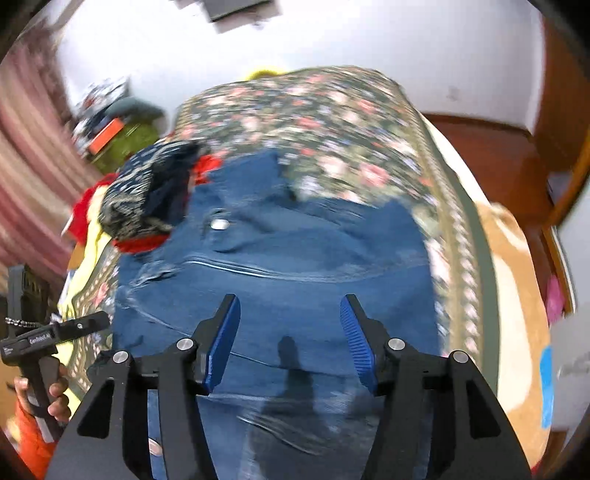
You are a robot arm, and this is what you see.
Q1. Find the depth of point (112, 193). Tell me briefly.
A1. 32.3 centimeters from the camera.

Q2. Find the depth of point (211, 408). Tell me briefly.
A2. 14.9 centimeters from the camera.

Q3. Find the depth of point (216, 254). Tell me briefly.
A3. 26.6 centimeters from the camera.

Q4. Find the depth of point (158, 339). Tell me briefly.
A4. 20.8 centimeters from the camera.

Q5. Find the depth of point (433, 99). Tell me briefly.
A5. 105.6 centimeters from the camera.

